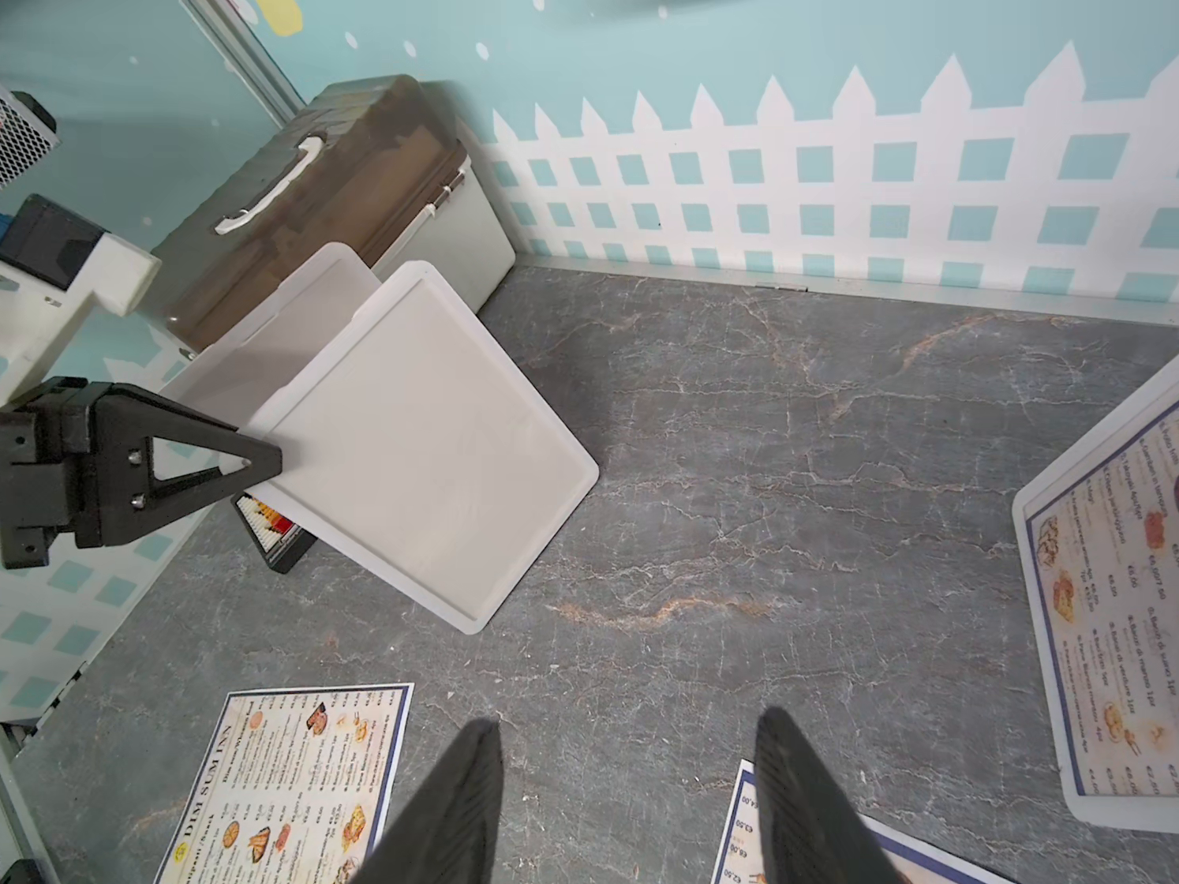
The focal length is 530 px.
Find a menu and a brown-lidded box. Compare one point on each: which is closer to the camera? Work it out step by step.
Menu: pixel (282, 820), depth ~ 41.2 cm
Brown-lidded box: pixel (388, 152), depth ~ 52.4 cm
Compare the depths: 41.2 < 52.4
Closer: menu
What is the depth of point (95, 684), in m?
0.56
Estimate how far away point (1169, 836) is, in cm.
25.4
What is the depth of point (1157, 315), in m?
0.39
